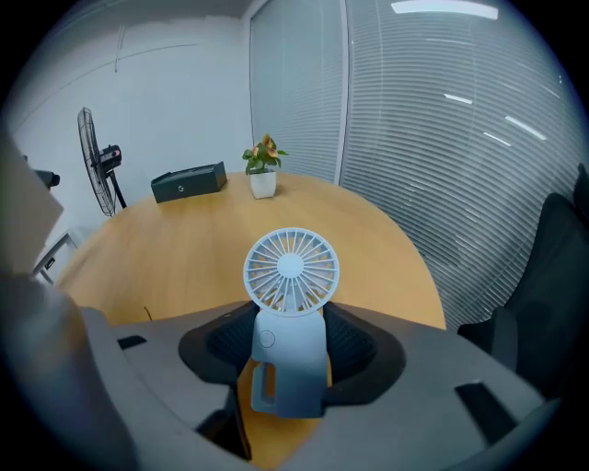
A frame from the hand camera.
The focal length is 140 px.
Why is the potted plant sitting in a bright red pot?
The plant's pot is actually white, not red.
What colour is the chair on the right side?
The chair on the right is black.
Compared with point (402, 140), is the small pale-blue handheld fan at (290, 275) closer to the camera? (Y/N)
Y
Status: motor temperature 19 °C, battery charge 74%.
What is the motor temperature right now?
The motor temperature is 19 °C.
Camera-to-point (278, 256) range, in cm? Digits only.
10.1
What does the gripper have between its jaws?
The gripper is holding a small light-blue handheld fan.
